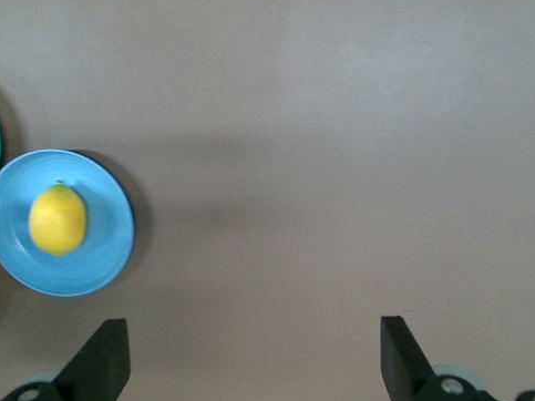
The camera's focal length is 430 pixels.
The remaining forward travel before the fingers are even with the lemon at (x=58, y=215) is 0.350 metres.
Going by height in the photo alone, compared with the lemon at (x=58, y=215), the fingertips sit lower.
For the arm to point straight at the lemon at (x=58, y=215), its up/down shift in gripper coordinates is 0.039 metres down.
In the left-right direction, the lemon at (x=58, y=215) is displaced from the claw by 0.258 metres to the left.
